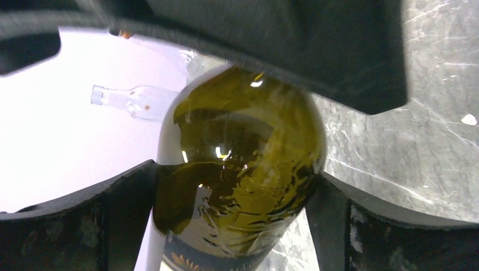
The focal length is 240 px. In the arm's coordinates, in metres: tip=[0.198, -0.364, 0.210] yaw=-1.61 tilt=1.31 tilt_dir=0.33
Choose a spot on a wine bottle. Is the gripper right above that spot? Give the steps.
Wine bottle: pixel (242, 153)
Where the gripper would land: (381, 179)
Offset right in the image ≈ 0.048 m, ignoring height (the point only appears left of the landing spot because of the viewpoint)
Offset up in the image ≈ -0.001 m
Image right, in the arm's axes = (cos(yaw), sin(yaw)) = (cos(-1.61), sin(-1.61)) = (-0.039, -0.999)
Image up, in the arm's axes = (-sin(yaw), cos(yaw)) = (0.999, -0.039)
Move = offset right × image right + offset up × image up = 0.048 × (-0.039, -0.999) + (-0.001) × (0.999, -0.039) = (-0.003, -0.048) m
Target = tip + move = (0.198, -0.364) + (-0.003, -0.048) = (0.195, -0.412) m
Length of the move = √((-0.003)² + (-0.048)²) = 0.048 m
Lined up (within 0.02 m)? 0.048 ≥ 0.02, so no
